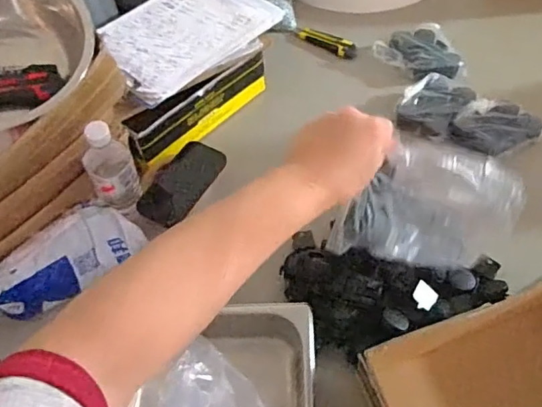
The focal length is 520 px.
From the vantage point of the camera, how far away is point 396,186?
49.8cm

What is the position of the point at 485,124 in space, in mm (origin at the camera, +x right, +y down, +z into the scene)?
(371, -136, 896)

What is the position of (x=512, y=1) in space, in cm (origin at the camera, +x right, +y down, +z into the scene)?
(54.1, -45.3, 115.8)

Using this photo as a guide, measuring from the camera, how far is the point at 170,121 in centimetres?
87.4

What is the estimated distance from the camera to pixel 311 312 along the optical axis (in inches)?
26.94

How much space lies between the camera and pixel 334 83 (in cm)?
106.5

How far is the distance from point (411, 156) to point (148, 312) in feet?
0.926

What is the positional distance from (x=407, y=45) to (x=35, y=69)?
0.702m

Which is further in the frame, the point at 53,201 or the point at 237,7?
the point at 237,7

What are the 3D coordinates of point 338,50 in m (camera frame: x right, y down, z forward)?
(0.141, -0.318, 1.075)

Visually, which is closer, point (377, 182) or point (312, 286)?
point (377, 182)

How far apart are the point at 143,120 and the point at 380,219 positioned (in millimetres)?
483

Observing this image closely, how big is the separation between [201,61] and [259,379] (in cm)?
53.0

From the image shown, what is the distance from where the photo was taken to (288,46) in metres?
1.099

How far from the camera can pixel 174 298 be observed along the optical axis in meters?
0.360

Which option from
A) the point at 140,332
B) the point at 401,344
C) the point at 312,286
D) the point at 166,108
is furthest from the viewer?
the point at 166,108

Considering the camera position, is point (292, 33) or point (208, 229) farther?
point (292, 33)

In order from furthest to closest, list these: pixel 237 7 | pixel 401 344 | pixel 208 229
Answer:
1. pixel 237 7
2. pixel 401 344
3. pixel 208 229

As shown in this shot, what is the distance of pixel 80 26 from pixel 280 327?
470mm

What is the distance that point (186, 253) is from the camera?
37.0cm

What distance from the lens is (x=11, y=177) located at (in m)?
0.664

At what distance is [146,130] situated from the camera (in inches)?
33.35

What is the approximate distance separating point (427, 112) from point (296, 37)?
1.148 feet
